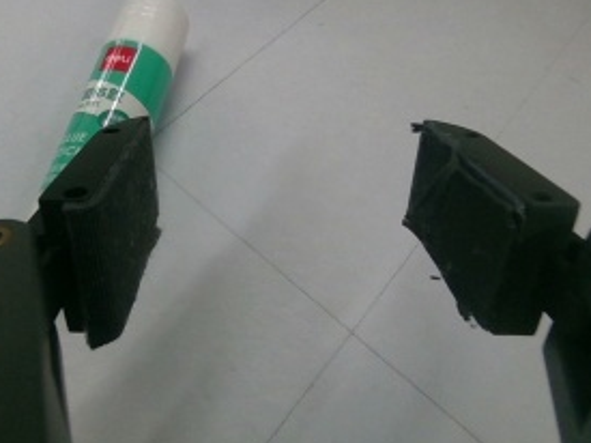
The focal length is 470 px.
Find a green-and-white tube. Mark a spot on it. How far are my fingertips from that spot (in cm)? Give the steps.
Where the fingertips would meet: at (274, 177), depth ≈ 10.8 cm
Green-and-white tube: at (132, 76), depth ≈ 14.6 cm
Forward = object depth − fingertip depth = 14.6 − 10.8 = 3.8 cm
Right of the fingertips ≈ -4.3 cm
Down from the fingertips ≈ -3.4 cm
Distance = √(forward² + right² + down²) = √(3.8² + (-4.3)² + (-3.4)²) = 6.7 cm
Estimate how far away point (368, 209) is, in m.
0.16
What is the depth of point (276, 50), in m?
0.19
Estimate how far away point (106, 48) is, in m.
0.15
